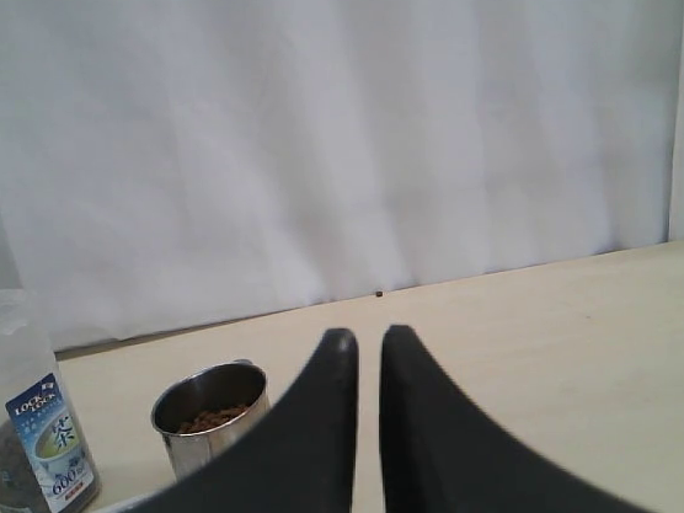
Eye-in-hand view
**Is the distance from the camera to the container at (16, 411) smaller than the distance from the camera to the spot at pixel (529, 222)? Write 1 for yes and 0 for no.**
1

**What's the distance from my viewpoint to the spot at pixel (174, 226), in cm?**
69.0 centimeters

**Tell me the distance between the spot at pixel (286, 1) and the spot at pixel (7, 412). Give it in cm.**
43.1 centimeters

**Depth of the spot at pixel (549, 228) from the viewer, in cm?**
70.0 centimeters

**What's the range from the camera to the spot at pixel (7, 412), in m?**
0.420 meters

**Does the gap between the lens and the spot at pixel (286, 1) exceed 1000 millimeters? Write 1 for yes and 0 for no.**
0

